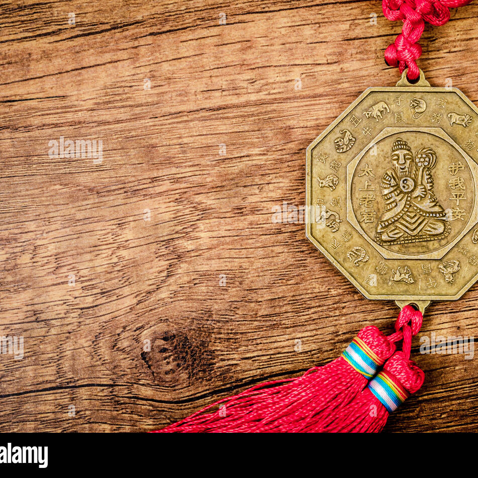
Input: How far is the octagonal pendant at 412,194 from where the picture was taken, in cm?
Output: 14
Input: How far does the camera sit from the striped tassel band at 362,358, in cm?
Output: 13
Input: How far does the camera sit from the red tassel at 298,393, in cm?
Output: 14
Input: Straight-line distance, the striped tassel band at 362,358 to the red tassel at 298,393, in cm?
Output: 2
